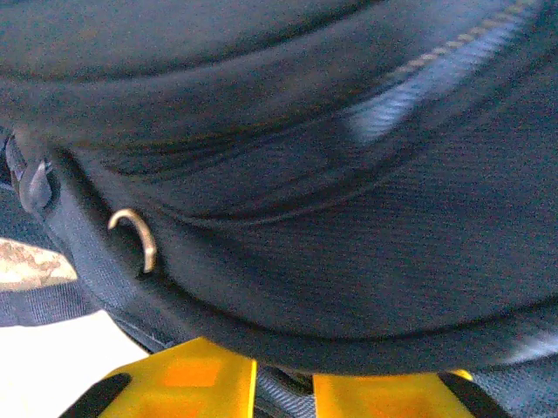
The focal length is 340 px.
Question: In the actual world, pixel (379, 185) is how far from pixel (51, 306)?
Answer: 9 inches.

Question: Depth reading at pixel (159, 365)?
Answer: 3 inches.

Question: Next: depth of pixel (51, 306) minus depth of pixel (385, 262).
Answer: 6 inches.

